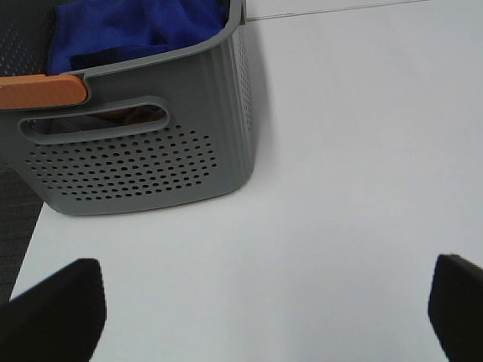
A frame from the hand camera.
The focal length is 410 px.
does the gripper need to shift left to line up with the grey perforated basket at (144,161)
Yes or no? Yes.
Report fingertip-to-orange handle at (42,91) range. 0.259 meters.
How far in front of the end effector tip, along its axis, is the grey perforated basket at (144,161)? 0.262 meters.
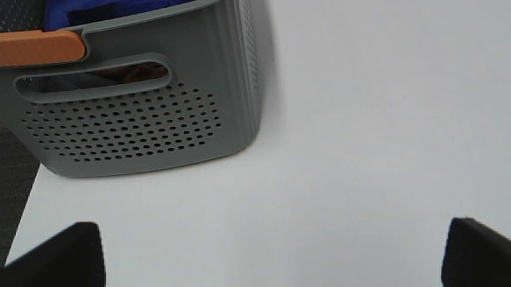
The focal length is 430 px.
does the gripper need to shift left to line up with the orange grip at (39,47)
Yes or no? Yes.
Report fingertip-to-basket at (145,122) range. 0.289 meters.
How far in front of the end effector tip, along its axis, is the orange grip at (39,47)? 0.203 meters.
